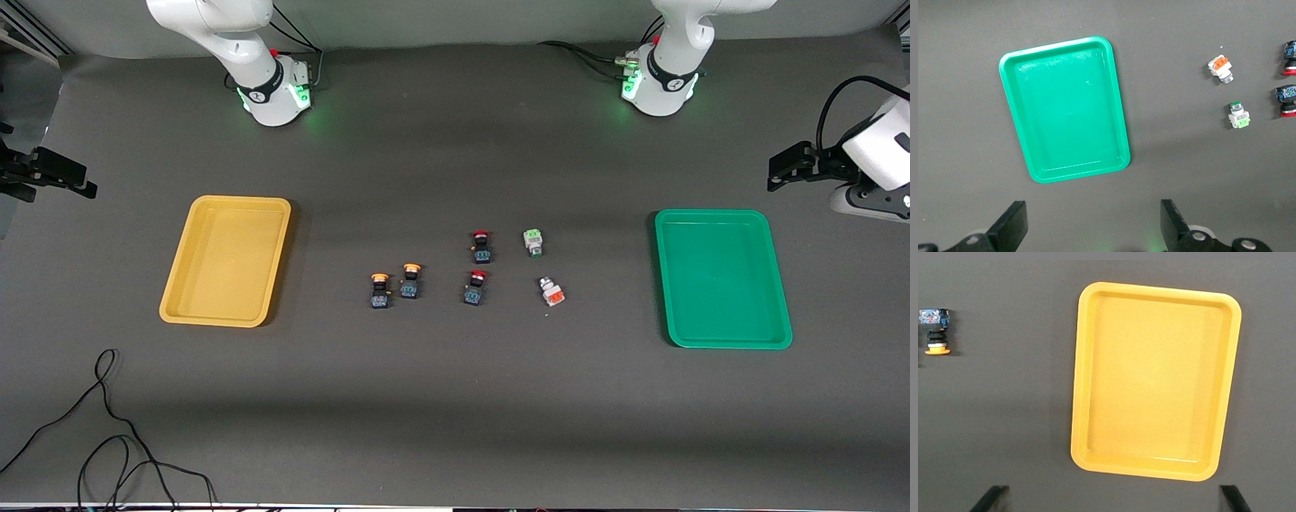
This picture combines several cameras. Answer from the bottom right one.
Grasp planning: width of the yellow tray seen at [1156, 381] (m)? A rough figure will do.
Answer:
about 0.27 m
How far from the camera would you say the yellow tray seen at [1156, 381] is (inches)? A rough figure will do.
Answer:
about 25 in
